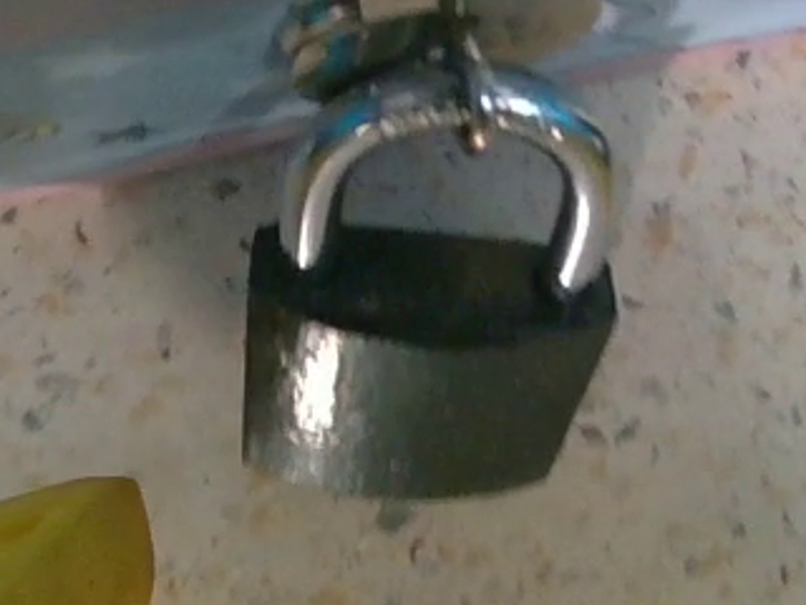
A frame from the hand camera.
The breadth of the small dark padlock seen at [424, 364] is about 31 mm.
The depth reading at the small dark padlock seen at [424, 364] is 82 mm.
